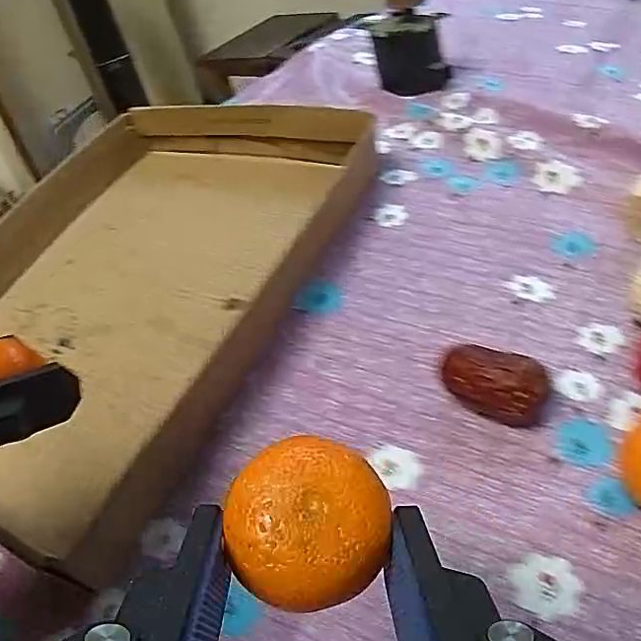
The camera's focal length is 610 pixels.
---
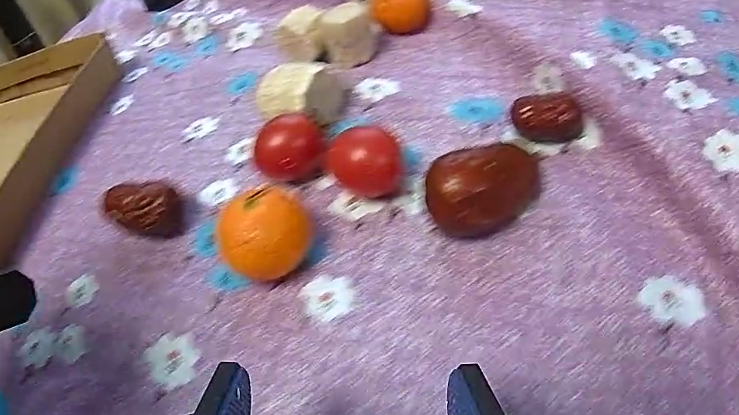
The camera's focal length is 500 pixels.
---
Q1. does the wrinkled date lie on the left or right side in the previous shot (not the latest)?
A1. right

